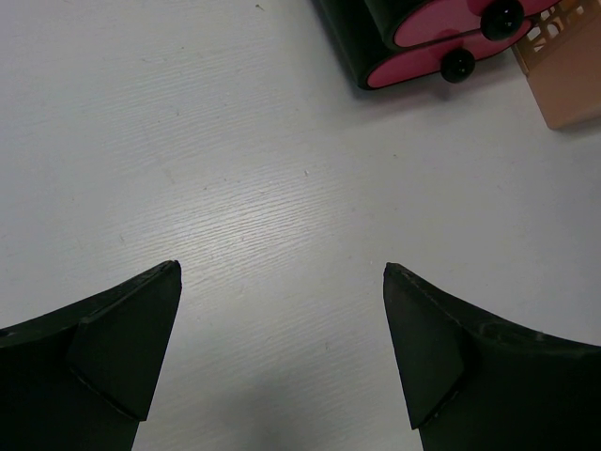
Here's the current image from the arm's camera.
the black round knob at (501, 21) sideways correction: 16.5 cm to the right
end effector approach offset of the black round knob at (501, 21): 22.3 cm
